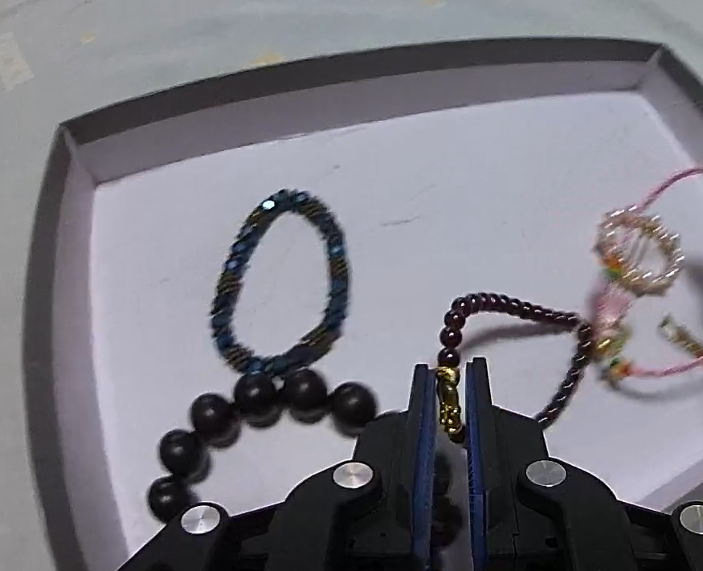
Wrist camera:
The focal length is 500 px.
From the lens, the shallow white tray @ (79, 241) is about 16.6 cm away.
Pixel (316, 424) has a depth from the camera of 14.7 cm.
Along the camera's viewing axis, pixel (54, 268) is 14.4 cm out.
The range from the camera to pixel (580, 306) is 16.6 cm.
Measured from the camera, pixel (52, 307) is 13.8 cm away.
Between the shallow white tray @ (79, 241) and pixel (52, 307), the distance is 3.7 cm.
